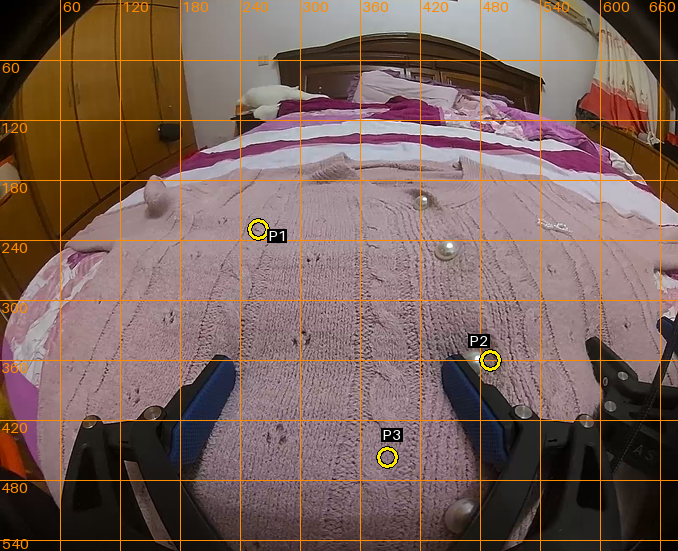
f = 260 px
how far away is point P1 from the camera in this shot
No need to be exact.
about 7 inches
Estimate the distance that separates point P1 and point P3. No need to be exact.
about 6 inches
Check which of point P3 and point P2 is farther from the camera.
point P2
